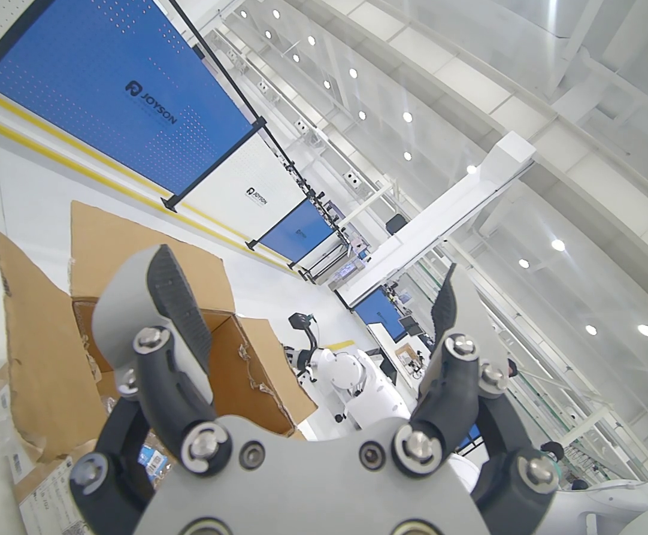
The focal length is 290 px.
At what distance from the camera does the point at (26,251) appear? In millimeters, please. 1054
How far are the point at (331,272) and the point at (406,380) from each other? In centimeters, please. 399.5
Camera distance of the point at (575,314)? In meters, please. 8.509
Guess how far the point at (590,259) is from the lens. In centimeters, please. 709.1
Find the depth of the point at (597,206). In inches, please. 231.7
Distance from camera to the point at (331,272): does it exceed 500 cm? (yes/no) yes
